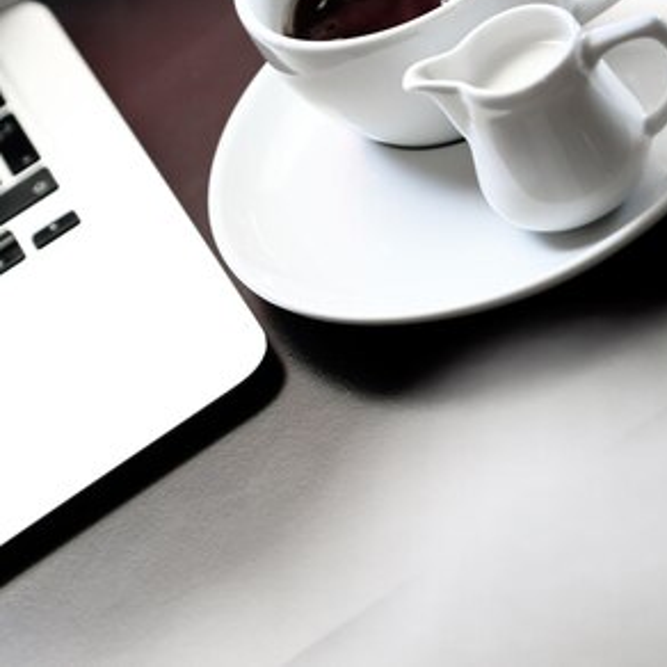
Prompt: The small white creamer jug: how wide? Roughly is fine.
Response: My estimate is 7 centimeters.

Prompt: How far are the small white creamer jug at <551, 113> and the white saucer at <432, 197> from each other? Roughly is fine.
Response: Just about 7 centimeters.

